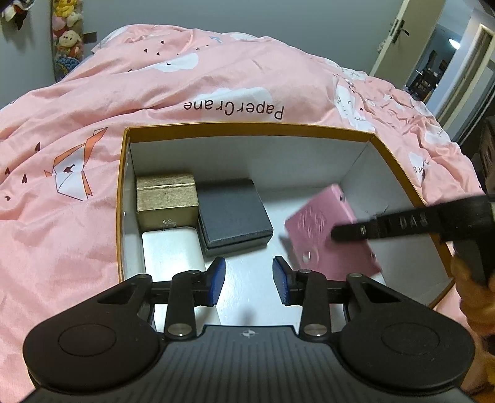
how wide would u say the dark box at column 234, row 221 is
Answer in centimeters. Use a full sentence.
From the image, the width of the dark box at column 234, row 221 is estimated at 7.4 cm.
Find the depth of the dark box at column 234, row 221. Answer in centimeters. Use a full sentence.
Along the camera's viewing axis, the dark box at column 234, row 221 is 23.7 cm out.
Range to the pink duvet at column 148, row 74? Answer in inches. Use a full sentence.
The estimated depth of the pink duvet at column 148, row 74 from the camera is 13.4 in.
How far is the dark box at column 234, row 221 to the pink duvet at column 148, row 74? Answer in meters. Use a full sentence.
The pink duvet at column 148, row 74 lies at a distance from the dark box at column 234, row 221 of about 0.322 m.
